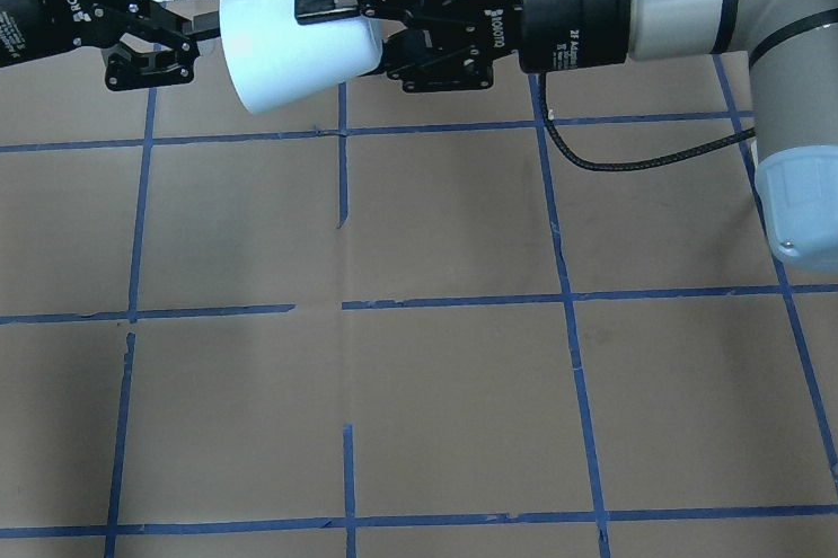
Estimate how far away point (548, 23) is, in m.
0.41
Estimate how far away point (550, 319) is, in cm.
86.6
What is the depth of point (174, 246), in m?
0.94
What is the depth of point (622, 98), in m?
0.98
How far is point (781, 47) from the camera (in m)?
0.38
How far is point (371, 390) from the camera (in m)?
0.84
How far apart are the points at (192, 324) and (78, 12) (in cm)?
44.6
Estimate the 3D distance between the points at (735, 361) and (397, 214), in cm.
40.1
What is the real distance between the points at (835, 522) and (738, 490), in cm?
9.4
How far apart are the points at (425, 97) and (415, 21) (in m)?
0.58
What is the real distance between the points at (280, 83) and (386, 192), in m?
0.49
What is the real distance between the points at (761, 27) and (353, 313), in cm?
54.1
